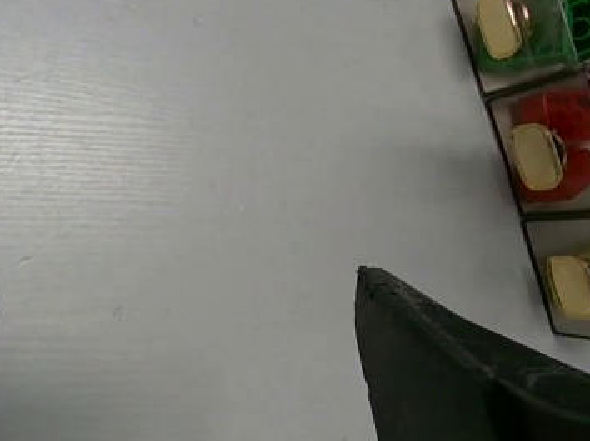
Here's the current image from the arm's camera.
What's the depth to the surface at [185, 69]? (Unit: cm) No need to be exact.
Approx. 33 centimetres.
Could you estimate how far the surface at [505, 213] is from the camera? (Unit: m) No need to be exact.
Approx. 0.43 metres.
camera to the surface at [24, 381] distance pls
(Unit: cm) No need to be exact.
Approx. 28 centimetres.
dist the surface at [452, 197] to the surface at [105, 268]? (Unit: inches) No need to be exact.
Approx. 8 inches.
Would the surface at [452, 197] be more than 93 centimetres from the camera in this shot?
No.
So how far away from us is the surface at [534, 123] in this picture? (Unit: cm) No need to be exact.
Approx. 39 centimetres.
